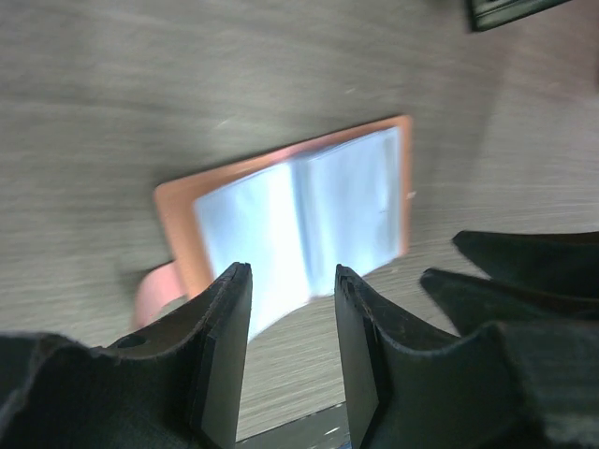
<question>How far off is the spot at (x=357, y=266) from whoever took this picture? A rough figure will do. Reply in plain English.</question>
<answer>That's 10 inches.</answer>
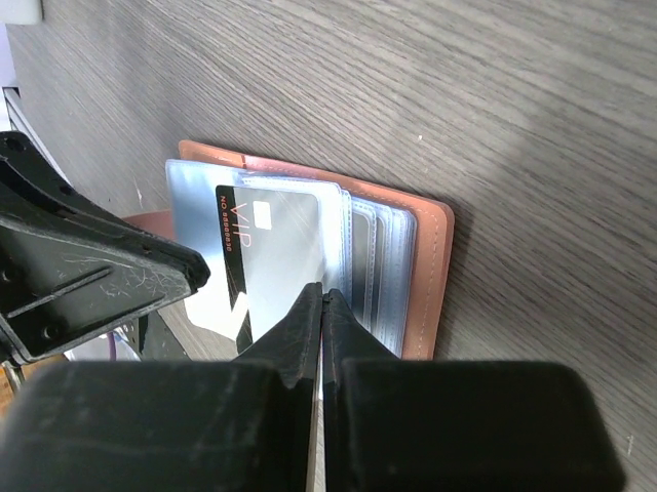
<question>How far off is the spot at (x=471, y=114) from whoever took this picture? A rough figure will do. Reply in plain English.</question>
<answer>That's 4 inches.</answer>
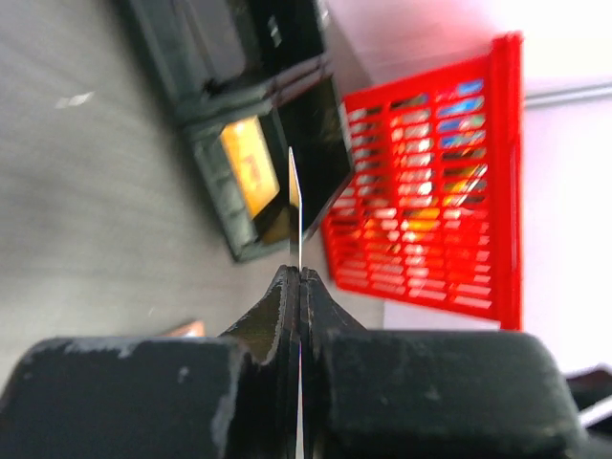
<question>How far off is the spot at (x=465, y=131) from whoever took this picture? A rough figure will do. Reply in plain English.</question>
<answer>That's 14 inches.</answer>
